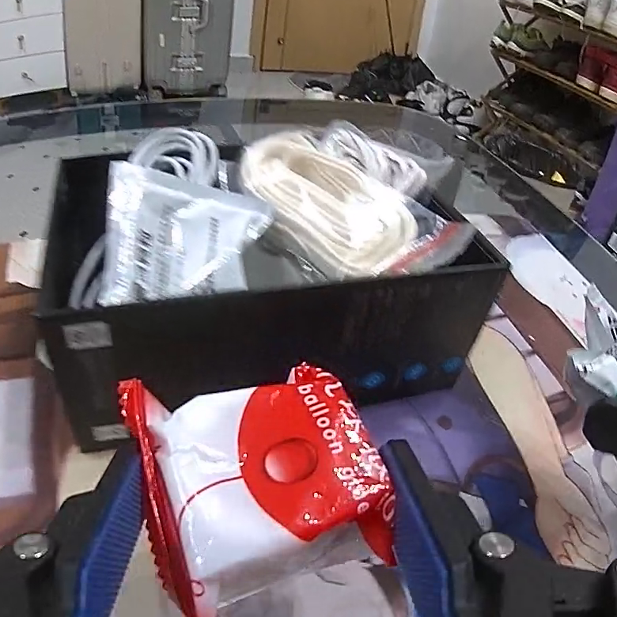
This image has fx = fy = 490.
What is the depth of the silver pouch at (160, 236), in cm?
19.1
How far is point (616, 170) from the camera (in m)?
1.128
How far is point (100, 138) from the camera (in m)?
0.479
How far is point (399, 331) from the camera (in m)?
0.184
